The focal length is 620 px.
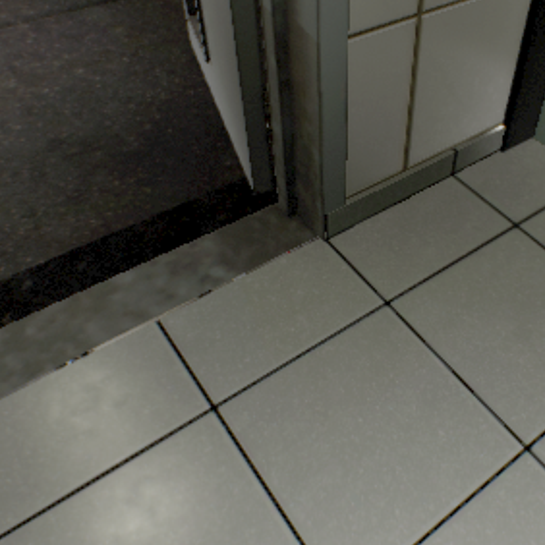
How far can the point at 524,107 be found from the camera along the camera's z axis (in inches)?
74.0

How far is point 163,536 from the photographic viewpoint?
132 centimetres

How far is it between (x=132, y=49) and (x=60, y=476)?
1719mm

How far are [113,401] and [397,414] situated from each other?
0.64m

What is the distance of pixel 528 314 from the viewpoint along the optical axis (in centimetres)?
156

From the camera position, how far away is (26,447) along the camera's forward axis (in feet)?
4.83

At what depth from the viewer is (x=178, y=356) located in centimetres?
158

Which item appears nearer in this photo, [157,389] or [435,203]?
[157,389]

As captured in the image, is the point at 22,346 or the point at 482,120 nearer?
the point at 22,346

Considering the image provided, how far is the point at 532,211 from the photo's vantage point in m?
1.80

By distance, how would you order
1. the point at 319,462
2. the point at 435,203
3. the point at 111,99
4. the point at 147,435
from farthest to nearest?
the point at 111,99 > the point at 435,203 > the point at 147,435 > the point at 319,462

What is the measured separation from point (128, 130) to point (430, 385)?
4.42 feet

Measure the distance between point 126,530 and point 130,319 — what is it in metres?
0.51

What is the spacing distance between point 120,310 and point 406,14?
1026 millimetres

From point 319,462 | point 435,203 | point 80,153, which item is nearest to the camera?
point 319,462

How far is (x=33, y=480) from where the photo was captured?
1423 mm

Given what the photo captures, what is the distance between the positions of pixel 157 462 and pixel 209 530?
0.62 ft

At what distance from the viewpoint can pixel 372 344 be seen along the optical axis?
1.55 meters

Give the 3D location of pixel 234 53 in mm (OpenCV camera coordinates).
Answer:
(-87, -560, 1579)

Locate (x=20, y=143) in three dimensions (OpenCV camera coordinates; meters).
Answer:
(-0.79, -0.43, 2.17)

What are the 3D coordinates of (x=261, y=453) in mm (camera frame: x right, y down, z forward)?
(-9, 384, 1400)

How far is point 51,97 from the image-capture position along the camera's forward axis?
2.34 m

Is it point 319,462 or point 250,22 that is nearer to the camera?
point 319,462
